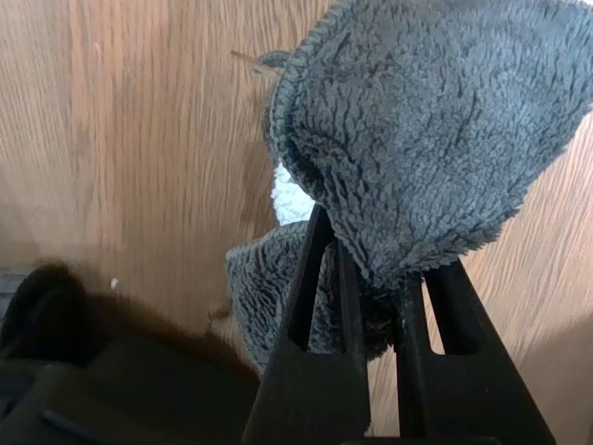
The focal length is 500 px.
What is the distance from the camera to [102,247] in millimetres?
529

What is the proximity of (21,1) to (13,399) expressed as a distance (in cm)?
31.8

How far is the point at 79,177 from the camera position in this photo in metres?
0.49

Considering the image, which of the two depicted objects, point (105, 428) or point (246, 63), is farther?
point (246, 63)

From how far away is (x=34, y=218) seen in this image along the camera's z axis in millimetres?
521

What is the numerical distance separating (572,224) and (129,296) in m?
0.47

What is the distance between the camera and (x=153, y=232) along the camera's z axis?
0.52m

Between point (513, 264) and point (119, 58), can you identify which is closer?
point (119, 58)

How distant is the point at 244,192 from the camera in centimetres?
48.5

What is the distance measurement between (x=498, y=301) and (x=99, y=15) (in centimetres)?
46.3

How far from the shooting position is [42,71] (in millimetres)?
449

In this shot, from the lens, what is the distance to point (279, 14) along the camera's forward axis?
1.341 ft

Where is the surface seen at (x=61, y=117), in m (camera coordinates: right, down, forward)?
(-0.216, -0.097, 0.467)

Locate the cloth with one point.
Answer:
(421, 131)

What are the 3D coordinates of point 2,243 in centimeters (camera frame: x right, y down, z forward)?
(-30.9, 2.1, 53.9)

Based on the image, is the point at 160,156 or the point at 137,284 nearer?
the point at 160,156

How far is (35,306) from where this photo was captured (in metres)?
0.48

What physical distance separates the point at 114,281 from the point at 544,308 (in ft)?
1.50
